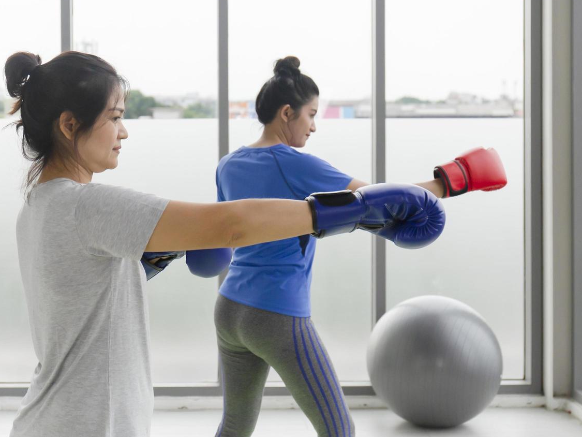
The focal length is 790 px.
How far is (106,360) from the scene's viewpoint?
3.83 ft

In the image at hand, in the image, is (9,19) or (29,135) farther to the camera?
(9,19)

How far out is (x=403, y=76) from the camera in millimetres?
3924

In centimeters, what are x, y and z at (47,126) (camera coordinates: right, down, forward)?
(-38, -14, 122)

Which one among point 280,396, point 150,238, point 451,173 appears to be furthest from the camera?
point 280,396

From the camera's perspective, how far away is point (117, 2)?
12.6 ft

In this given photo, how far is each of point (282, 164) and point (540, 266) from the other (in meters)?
2.25

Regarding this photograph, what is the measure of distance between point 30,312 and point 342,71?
290 centimetres

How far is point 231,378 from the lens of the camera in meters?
2.11

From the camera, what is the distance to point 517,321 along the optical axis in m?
3.98

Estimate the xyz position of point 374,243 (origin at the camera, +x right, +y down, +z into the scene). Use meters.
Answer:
(0.41, 0.12, 3.89)

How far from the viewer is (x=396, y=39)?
3907mm

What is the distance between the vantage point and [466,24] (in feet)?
12.9

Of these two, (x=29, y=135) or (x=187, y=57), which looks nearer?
(x=29, y=135)

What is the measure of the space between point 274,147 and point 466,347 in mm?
1557

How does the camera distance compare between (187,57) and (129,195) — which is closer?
(129,195)

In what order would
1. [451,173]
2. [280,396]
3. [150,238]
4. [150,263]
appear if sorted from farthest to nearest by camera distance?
[280,396], [451,173], [150,263], [150,238]

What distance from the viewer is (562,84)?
149 inches

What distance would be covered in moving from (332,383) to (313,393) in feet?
0.18

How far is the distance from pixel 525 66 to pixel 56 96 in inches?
126

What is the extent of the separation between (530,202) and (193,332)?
70.3 inches

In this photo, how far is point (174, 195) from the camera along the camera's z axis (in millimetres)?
3919

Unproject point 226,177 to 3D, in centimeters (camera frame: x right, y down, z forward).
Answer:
(-18, -11, 213)
